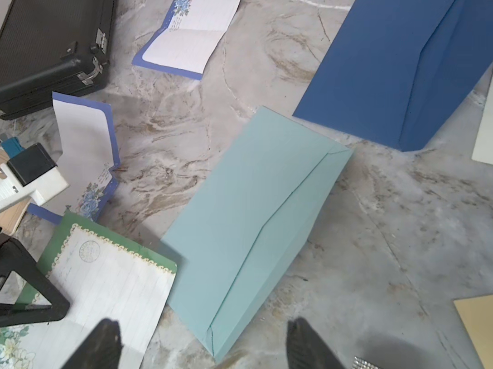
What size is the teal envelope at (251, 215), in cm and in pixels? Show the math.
True span ~ 21.9 cm
Endpoints: (179, 316), (312, 131)
Span in the image = sqrt((312 - 179)**2 + (316 - 131)**2) = 228 px
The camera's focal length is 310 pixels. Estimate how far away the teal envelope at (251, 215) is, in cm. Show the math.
Distance = focal length * true span / span in the image = 310 * 21.9 / 228 = 29.8 cm
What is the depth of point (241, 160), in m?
0.337
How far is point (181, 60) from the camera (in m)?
0.437
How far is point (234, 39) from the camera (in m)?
0.426
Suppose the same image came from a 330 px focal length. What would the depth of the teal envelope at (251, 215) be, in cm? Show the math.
Distance = focal length * true span / span in the image = 330 * 21.9 / 228 = 31.7 cm
